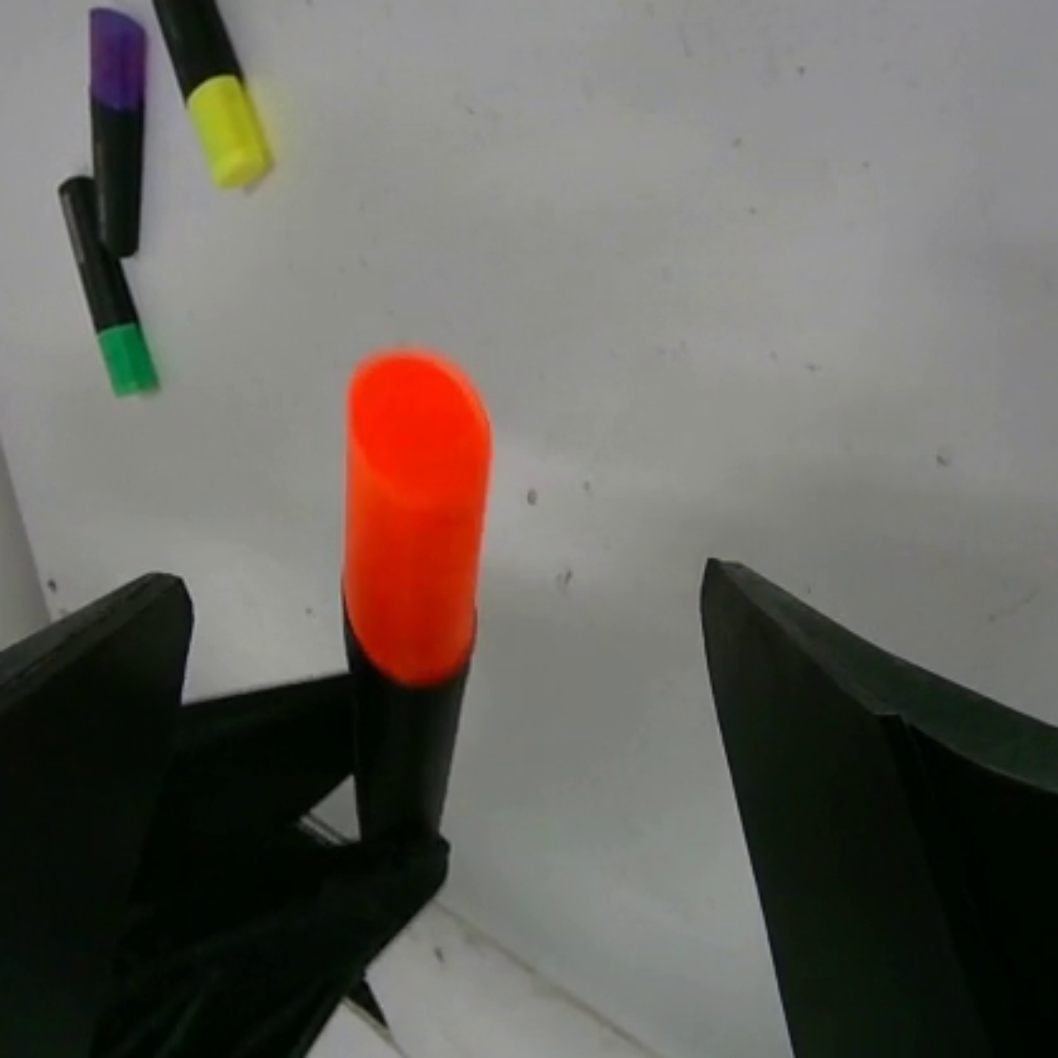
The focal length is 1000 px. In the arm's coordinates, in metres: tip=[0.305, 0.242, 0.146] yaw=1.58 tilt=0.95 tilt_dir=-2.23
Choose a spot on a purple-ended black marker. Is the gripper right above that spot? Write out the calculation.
Purple-ended black marker: at (117, 36)
Spot straight below the gripper: (848, 418)
Gap right in the picture ≈ -0.304 m
Gap up in the picture ≈ 0.094 m
Picture right, in the arm's axes = (cos(yaw), sin(yaw)) = (cos(1.58), sin(1.58)) = (-0.009, 1.000)
Picture up, in the arm's axes = (-sin(yaw), cos(yaw)) = (-1.000, -0.009)
Move = gap right * picture right + gap up * picture up = -0.304 * (-0.009, 1.000) + 0.094 * (-1.000, -0.009) = (-0.091, -0.305) m
Target = tip + move = (0.305, 0.242) + (-0.091, -0.305) = (0.214, -0.063) m
Distance to move = sqrt((-0.091)^2 + (-0.305)^2) = 0.318 m
Lined up (within 0.02 m)? 0.318 >= 0.02, so no
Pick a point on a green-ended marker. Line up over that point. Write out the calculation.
Green-ended marker: at (124, 349)
Spot straight below the gripper: (848, 418)
Gap right in the picture ≈ -0.350 m
Gap up in the picture ≈ -0.040 m (measured parallel to the ground, though from here the point appears above the landing spot)
Picture right, in the arm's axes = (cos(yaw), sin(yaw)) = (cos(1.58), sin(1.58)) = (-0.009, 1.000)
Picture up, in the arm's axes = (-sin(yaw), cos(yaw)) = (-1.000, -0.009)
Move = gap right * picture right + gap up * picture up = -0.350 * (-0.009, 1.000) + (-0.040) * (-1.000, -0.009) = (0.043, -0.350) m
Target = tip + move = (0.305, 0.242) + (0.043, -0.350) = (0.348, -0.108) m
Distance to move = sqrt(0.043^2 + (-0.350)^2) = 0.353 m
Already lined up (within 0.02 m)? 0.353 >= 0.02, so no
